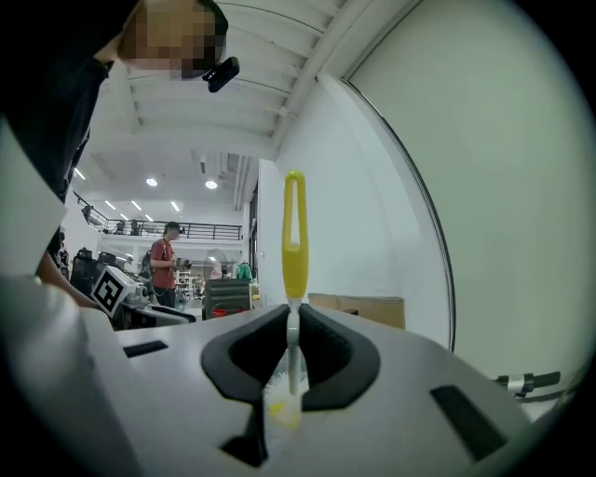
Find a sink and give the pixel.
No sink in view
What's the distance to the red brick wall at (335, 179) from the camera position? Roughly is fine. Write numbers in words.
Not visible
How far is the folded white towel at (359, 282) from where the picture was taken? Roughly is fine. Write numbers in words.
Not in frame
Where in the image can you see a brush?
(294, 245)
